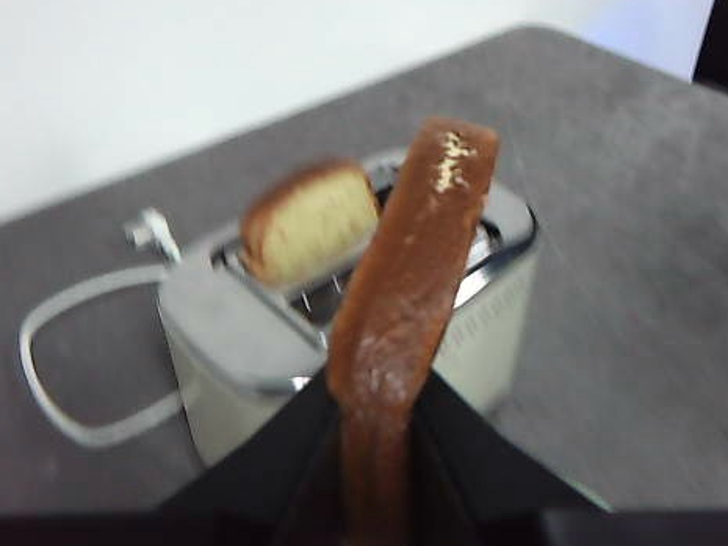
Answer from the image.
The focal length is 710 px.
Looking at this photo, is the bread near <403, 327> farther from the camera than the toaster near <232, 321>? Yes or no?
No
Give the depth of point <290, 165> relative to the camera. Answer in centimetres. Tell me briefly.
It's about 87.8 cm away.
For this photo, is point <594, 140> or point <457, 188> closer to the camera? Tell me briefly.
It's point <457, 188>.
Verify: point <60, 340> has smaller depth from the camera than point <354, 395>. Yes or no?
No
distance from camera to point <431, 243>? Answer in centimetres. Tell me briefly.
The depth is 11.1 cm.
What's the spatial distance between the toaster near <232, 321> and the bread near <403, 327>? Answer in centimetres. Tell me briefly.
Approximately 33.2 cm.
